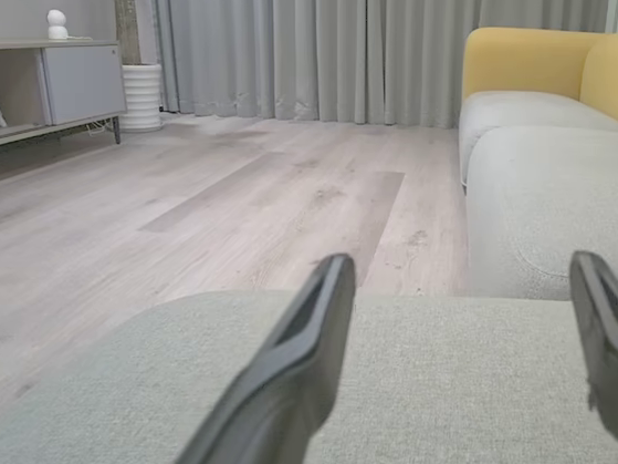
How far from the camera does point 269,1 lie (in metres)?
3.69

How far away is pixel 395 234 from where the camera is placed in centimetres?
168.7

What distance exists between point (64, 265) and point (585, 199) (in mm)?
1298

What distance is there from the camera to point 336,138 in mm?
3193

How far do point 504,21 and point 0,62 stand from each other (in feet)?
8.80

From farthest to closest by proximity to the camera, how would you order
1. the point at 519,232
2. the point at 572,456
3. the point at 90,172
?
the point at 90,172
the point at 519,232
the point at 572,456

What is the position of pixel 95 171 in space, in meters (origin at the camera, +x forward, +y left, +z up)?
(2.508, 0.843, 0.250)

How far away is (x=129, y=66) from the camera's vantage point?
319.6cm

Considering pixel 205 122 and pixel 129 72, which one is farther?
pixel 205 122

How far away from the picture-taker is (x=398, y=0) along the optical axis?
348.3 centimetres

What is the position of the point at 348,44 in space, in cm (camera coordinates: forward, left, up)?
(365.3, -26.2, 124.3)

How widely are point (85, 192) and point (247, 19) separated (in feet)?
6.64

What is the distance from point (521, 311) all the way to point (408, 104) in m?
3.40

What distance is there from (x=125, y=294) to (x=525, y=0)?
3073 mm

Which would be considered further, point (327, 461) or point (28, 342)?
point (28, 342)

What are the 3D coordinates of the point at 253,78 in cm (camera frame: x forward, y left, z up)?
(386.8, 35.2, 103.6)

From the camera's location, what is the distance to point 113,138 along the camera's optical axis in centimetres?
317.6

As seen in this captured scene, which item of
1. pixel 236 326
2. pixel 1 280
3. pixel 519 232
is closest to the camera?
pixel 236 326

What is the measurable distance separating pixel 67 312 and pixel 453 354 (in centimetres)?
111.7

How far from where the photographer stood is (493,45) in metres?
2.66

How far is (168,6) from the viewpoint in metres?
3.84

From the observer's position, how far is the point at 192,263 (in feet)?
5.09

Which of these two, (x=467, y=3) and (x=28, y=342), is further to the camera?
(x=467, y=3)
